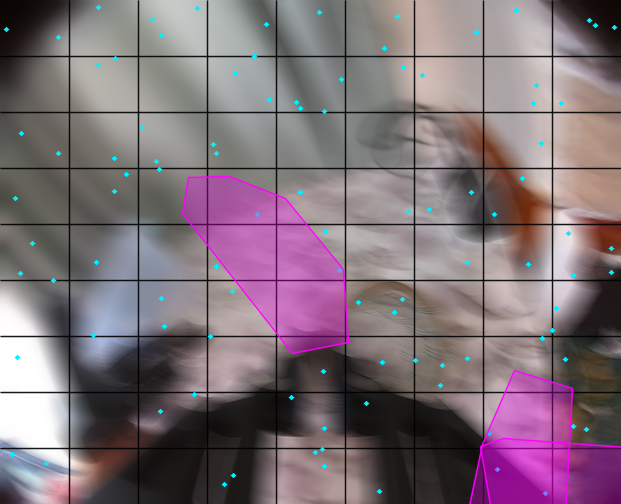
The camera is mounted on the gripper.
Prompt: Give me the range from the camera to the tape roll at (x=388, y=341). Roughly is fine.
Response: 21 cm.

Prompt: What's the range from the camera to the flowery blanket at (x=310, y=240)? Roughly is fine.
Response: 33 cm.

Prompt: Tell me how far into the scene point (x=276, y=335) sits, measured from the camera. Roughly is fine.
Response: 26 cm.

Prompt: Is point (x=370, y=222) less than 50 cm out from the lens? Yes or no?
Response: Yes.

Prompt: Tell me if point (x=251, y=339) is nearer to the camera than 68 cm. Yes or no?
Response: Yes.

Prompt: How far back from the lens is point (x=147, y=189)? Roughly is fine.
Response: 40 cm.

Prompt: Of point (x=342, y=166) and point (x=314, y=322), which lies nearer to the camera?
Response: Point (x=314, y=322).

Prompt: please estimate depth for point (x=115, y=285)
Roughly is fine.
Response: 21 cm.

